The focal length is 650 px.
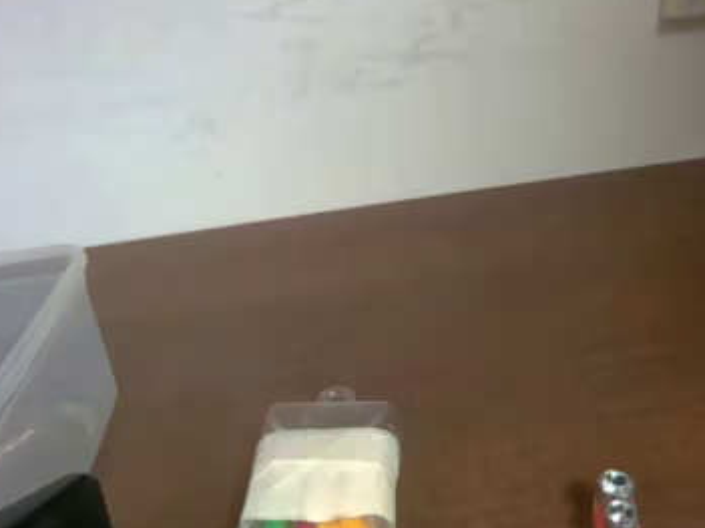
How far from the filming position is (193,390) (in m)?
0.42

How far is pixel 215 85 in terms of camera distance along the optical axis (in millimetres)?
574

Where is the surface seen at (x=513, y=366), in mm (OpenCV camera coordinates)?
(100, 63, 394)

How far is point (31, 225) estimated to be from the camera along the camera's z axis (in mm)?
623

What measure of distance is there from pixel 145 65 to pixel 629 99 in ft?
1.44

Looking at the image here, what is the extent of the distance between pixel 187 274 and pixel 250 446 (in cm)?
22.9

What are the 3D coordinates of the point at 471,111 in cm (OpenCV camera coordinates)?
(11.1, -14.1, 59.8)

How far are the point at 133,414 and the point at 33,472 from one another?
4.30 inches

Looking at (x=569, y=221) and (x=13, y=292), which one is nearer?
(x=13, y=292)

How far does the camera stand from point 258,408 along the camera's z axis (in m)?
0.39

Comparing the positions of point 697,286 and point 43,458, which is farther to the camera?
point 697,286

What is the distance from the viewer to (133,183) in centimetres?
61.1

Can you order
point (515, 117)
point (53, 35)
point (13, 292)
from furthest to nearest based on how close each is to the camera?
point (515, 117), point (53, 35), point (13, 292)

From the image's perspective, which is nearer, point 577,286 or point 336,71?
point 577,286

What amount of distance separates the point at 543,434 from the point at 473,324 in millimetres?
113

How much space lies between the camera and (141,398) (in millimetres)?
420

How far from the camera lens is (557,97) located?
0.60m

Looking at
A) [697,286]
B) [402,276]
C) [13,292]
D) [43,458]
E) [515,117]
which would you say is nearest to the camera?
[43,458]

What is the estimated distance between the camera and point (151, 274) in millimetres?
569

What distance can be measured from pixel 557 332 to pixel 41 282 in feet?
1.02

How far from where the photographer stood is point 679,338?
39.2 centimetres

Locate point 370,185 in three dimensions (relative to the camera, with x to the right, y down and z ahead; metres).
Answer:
(0.019, -0.075, 0.626)

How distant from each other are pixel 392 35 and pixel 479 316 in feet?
0.87
